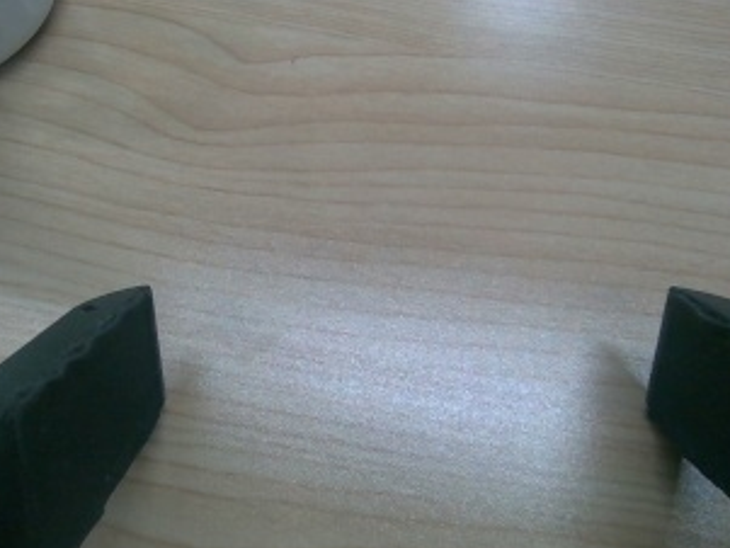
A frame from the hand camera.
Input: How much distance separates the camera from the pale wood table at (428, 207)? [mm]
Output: 120 millimeters
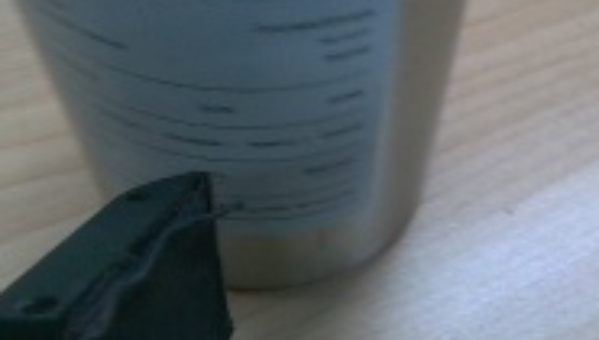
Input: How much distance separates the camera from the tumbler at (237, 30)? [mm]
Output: 109 millimeters
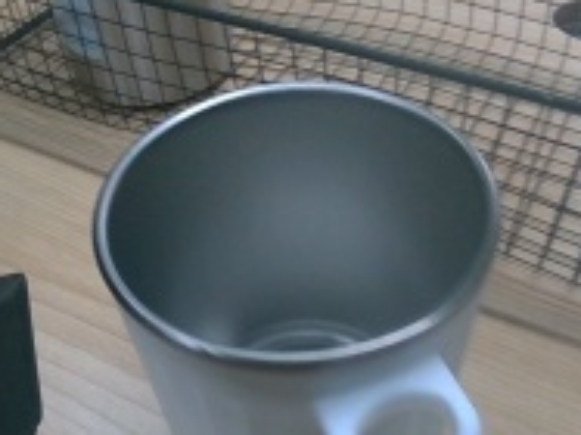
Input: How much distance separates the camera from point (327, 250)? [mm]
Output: 215 millimeters
